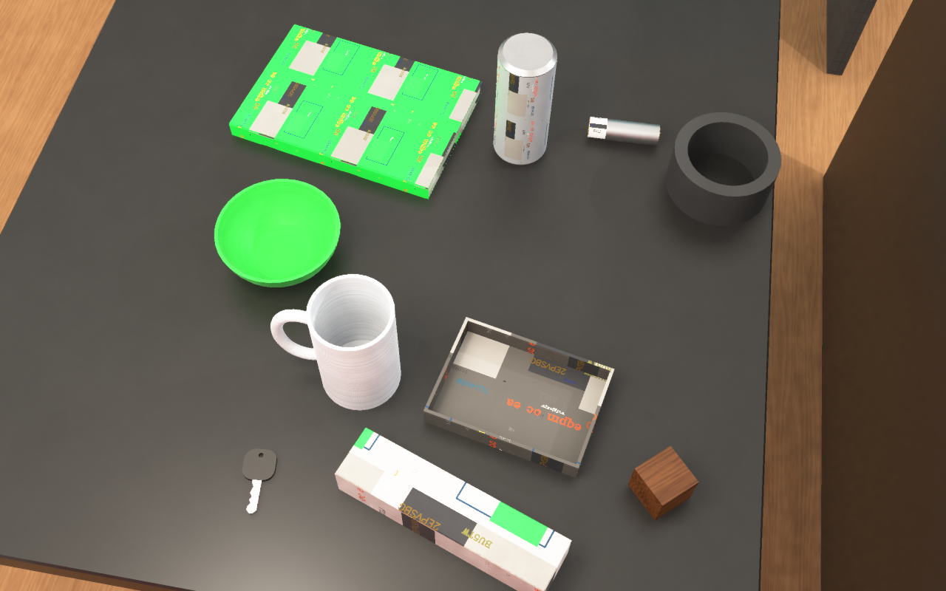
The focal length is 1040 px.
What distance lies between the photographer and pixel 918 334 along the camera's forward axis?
1.311 metres

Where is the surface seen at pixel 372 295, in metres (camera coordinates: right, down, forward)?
(-0.082, 0.000, 0.845)

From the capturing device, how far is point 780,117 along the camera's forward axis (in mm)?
2010

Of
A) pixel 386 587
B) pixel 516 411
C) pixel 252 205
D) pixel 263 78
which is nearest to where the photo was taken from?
pixel 386 587

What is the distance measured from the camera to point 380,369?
840mm

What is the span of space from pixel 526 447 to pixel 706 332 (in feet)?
0.679

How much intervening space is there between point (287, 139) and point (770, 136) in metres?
0.467

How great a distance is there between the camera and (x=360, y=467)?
0.824 meters

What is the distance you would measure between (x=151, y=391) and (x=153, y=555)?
0.146m

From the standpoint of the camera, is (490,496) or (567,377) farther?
(567,377)

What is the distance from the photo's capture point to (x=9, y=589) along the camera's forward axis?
1.527 m

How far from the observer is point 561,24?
1.125 meters

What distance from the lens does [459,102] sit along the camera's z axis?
1044mm

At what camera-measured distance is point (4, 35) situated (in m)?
2.087

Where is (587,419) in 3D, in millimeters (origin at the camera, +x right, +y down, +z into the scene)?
(98, 106, 886)

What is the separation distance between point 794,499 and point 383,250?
941 millimetres

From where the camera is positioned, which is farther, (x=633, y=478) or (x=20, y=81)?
(x=20, y=81)
